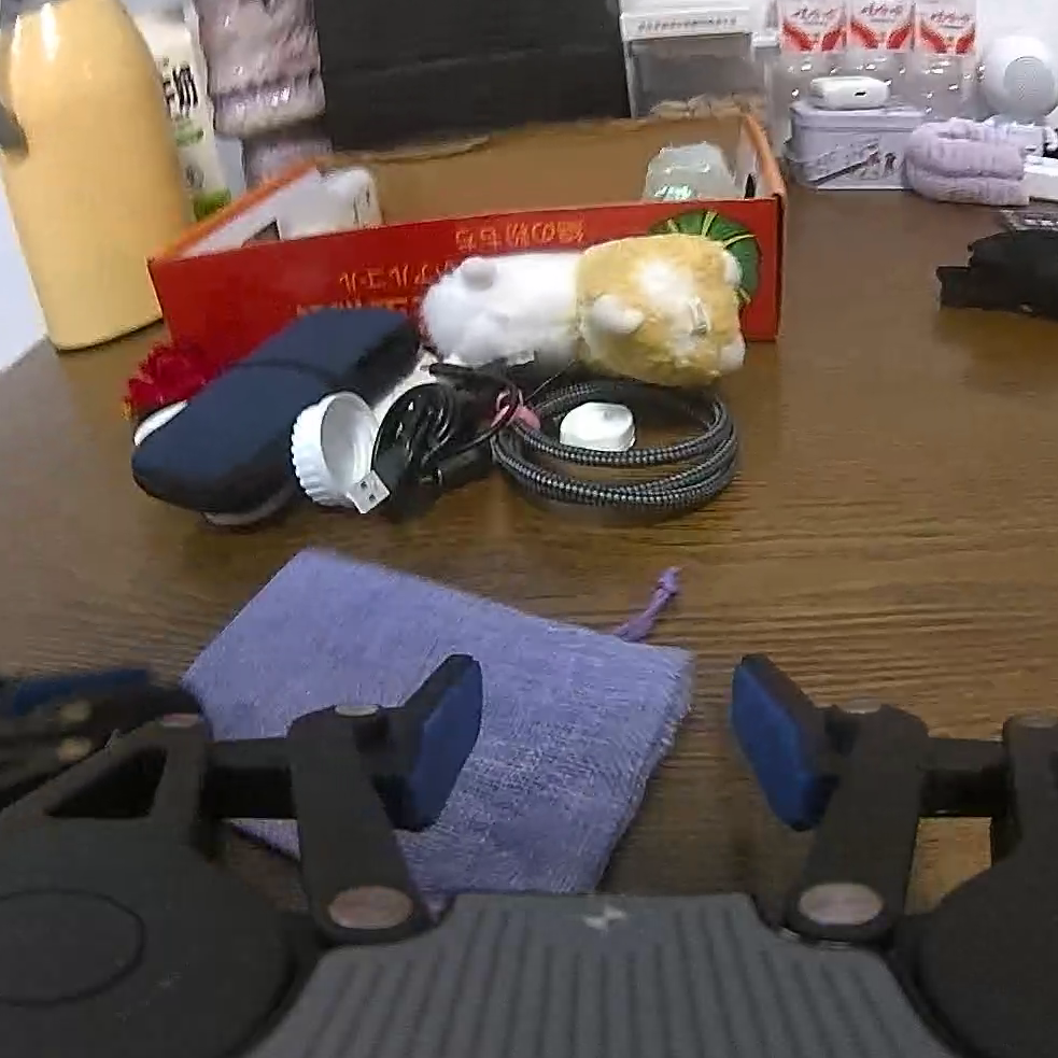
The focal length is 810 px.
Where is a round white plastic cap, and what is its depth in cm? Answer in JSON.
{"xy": [596, 424], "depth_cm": 29.5}
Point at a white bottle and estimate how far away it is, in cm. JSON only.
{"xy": [877, 11], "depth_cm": 57.5}
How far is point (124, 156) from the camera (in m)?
0.440
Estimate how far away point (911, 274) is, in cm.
42.5
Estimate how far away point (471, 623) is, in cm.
22.2
